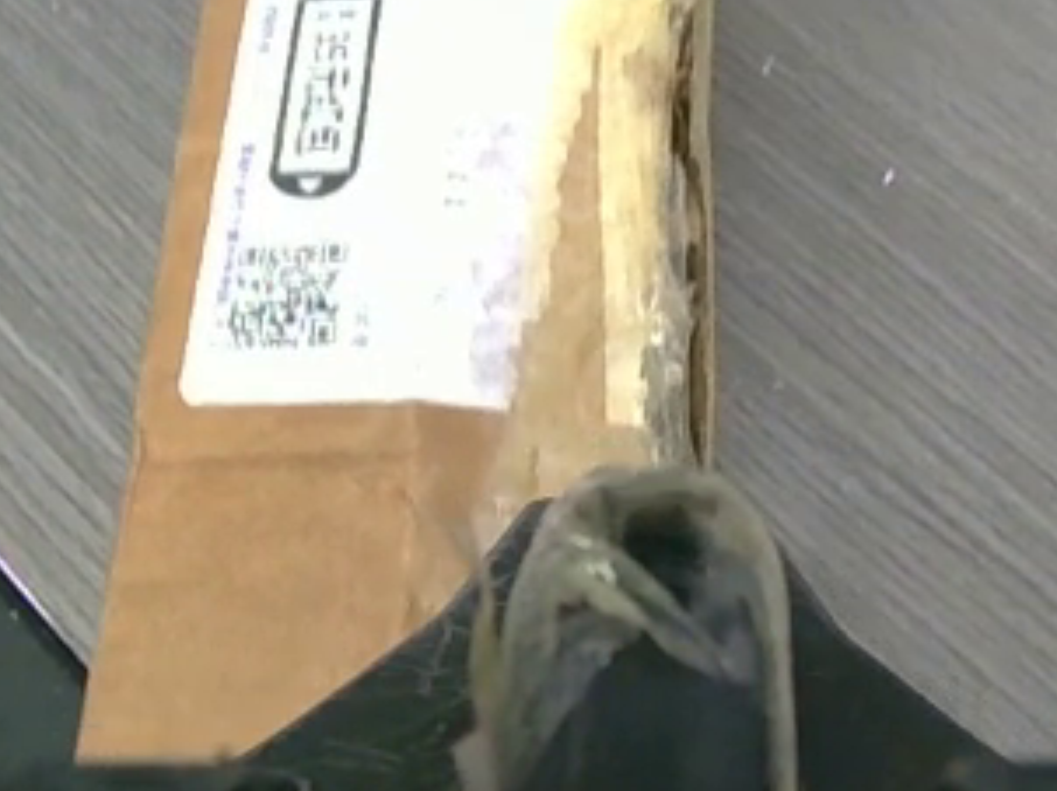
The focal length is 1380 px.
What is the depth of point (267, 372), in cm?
18.0
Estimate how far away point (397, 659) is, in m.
0.101
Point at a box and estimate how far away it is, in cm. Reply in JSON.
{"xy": [435, 295], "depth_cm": 18.2}
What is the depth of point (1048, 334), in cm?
26.1
